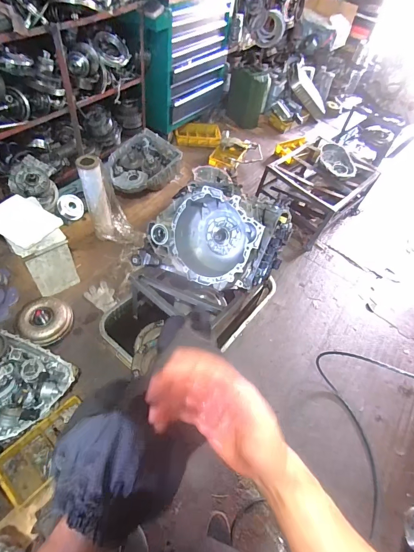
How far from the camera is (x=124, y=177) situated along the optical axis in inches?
80.83

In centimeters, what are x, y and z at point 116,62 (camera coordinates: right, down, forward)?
(-54.1, -127.5, 193.2)

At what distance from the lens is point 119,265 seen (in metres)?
1.789

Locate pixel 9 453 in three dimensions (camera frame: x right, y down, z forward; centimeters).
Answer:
(-73.3, 65.9, 120.0)

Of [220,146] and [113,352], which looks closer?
[113,352]

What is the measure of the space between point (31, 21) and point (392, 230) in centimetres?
234.1

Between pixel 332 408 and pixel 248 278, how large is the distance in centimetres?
71.7

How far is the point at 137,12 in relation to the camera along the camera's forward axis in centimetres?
186.2

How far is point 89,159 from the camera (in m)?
1.586

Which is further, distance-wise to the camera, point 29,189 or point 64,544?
point 29,189

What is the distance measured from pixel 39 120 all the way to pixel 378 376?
2150 millimetres

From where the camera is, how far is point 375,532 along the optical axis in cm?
121.1

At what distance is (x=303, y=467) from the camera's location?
337mm

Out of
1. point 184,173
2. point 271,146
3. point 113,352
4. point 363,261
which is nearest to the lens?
point 113,352

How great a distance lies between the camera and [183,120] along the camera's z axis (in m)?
2.572

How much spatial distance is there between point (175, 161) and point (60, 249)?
93.5 centimetres

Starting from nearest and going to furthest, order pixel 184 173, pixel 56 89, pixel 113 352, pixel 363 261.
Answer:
pixel 113 352, pixel 56 89, pixel 363 261, pixel 184 173

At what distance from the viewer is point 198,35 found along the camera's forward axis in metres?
2.218

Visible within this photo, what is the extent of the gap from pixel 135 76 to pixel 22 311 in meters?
1.626

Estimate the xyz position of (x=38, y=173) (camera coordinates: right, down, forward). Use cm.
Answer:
(-93.0, -56.7, 178.4)

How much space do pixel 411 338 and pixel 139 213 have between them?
5.463 ft

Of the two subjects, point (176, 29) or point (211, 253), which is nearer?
point (211, 253)

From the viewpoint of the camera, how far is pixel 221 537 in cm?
113.4
